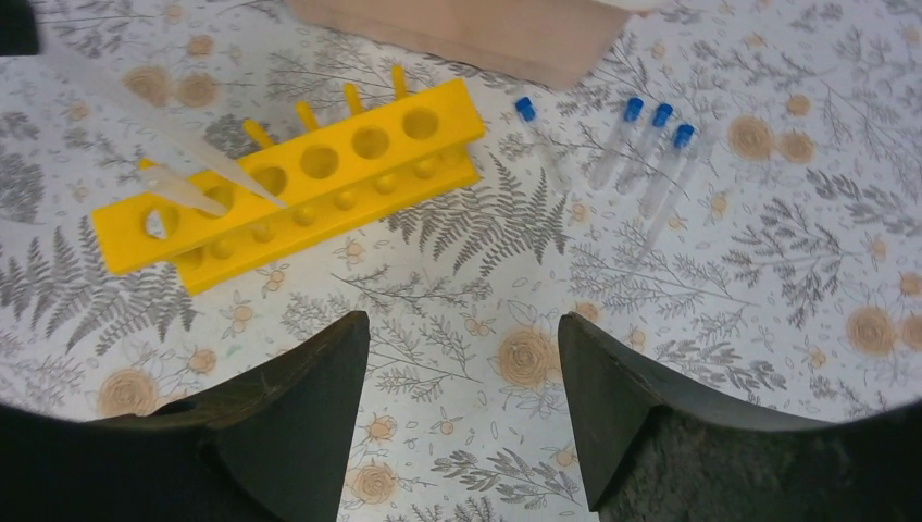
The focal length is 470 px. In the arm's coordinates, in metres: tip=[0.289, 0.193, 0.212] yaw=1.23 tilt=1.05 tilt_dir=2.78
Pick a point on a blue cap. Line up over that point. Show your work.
Blue cap: pixel (663, 111)
Spot straight below the gripper: (455, 339)
Error right in the picture ≈ 0.169 m
Error up in the picture ≈ 0.182 m
Picture right, in the arm's axes = (cos(yaw), sin(yaw)) = (cos(1.23), sin(1.23)) = (0.334, 0.942)
Picture up, in the arm's axes = (-sin(yaw), cos(yaw)) = (-0.942, 0.334)
Move = error right * picture right + error up * picture up = 0.169 * (0.334, 0.942) + 0.182 * (-0.942, 0.334) = (-0.115, 0.220) m
Target = tip + move = (0.289, 0.193) + (-0.115, 0.220) = (0.174, 0.413) m
Distance to move = sqrt((-0.115)^2 + 0.220^2) = 0.248 m
Lined up already (within 0.02 m)? 0.248 >= 0.02, so no
